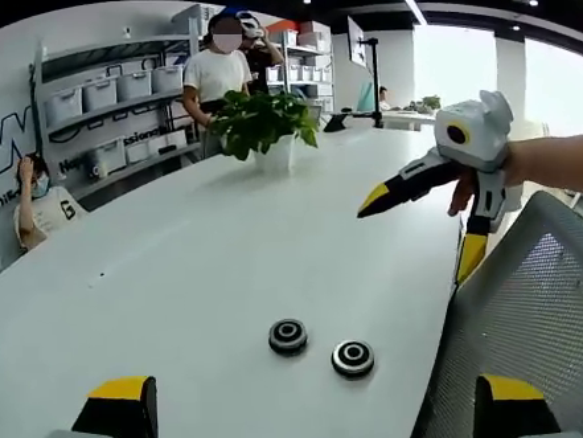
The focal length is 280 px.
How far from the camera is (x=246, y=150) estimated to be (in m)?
0.90

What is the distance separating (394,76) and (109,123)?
491.8 centimetres

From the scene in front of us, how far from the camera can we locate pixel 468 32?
3652mm

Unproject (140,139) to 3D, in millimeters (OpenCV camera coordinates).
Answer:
(-1577, -856, 2539)

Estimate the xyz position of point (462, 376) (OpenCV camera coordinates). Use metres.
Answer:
(0.171, 0.158, 0.213)

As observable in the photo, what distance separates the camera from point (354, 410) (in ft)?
0.68

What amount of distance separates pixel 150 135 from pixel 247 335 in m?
2.91

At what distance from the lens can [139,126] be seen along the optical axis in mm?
2489

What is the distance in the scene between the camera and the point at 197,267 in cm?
47.2

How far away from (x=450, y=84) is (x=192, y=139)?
14.863ft

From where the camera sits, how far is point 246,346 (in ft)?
0.99

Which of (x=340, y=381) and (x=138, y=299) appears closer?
(x=340, y=381)

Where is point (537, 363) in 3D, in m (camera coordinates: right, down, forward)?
(0.189, 0.107, 0.132)

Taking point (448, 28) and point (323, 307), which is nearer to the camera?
point (323, 307)

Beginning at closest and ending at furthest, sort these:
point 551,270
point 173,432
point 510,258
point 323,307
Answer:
1. point 551,270
2. point 173,432
3. point 510,258
4. point 323,307

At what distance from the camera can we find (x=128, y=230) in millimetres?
687

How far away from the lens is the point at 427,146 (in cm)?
120.7

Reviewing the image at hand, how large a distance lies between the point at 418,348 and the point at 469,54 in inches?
226.68

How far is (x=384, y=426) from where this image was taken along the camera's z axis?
0.614 ft

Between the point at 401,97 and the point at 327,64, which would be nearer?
the point at 327,64

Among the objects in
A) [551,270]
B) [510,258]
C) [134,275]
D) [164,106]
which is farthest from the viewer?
[164,106]

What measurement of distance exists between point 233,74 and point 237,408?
5.824 ft

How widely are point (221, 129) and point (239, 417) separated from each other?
2.675 ft
